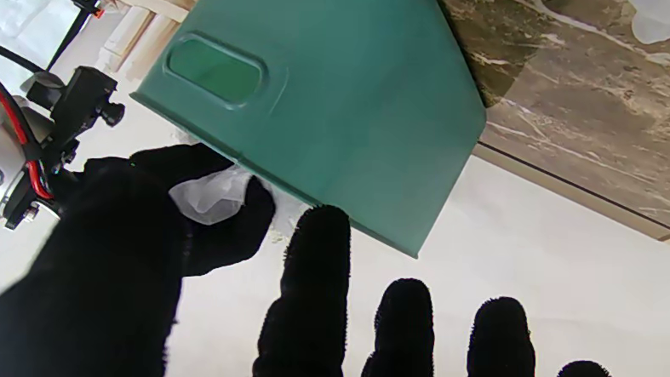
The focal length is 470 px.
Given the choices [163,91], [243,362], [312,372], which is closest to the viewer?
[312,372]

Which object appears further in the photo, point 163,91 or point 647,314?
point 647,314

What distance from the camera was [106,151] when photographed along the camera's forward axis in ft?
2.971

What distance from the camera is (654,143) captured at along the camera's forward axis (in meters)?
0.297

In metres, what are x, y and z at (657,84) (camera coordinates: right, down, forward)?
(0.169, -0.054, 0.241)

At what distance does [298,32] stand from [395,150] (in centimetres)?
9.6

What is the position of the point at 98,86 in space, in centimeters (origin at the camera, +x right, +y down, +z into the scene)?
(-15.5, -6.6, 32.3)

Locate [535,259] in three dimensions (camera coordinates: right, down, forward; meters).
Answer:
(0.241, 0.085, 0.538)

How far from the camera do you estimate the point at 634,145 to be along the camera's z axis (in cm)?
31.5

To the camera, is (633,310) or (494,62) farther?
(633,310)

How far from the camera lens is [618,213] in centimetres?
48.2

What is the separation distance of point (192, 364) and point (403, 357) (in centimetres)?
67.4

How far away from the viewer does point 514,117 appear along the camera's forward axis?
397 mm

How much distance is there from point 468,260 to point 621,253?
170 millimetres

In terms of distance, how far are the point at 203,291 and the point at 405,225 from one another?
0.473 m

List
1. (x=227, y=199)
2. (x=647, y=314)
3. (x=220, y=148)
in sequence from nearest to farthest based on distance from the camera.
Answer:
1. (x=220, y=148)
2. (x=227, y=199)
3. (x=647, y=314)

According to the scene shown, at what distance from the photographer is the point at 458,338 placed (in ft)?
1.782

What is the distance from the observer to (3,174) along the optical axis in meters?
0.297

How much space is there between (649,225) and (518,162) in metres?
0.150

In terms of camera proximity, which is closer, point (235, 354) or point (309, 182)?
point (309, 182)

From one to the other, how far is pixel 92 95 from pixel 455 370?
460 mm

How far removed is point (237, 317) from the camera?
2.273 ft

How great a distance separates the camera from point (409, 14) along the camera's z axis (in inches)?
10.84
